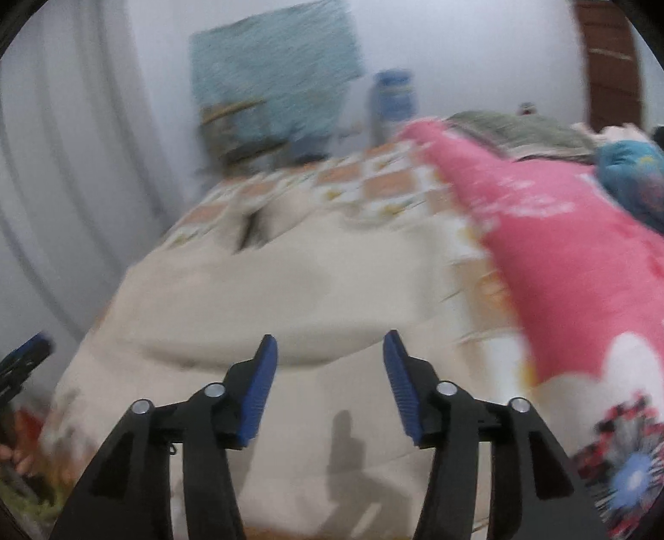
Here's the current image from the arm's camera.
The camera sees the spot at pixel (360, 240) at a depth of 30.4 centimetres.
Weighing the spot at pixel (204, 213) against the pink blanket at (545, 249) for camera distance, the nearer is the pink blanket at (545, 249).
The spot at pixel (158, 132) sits 127.7 centimetres from the camera.
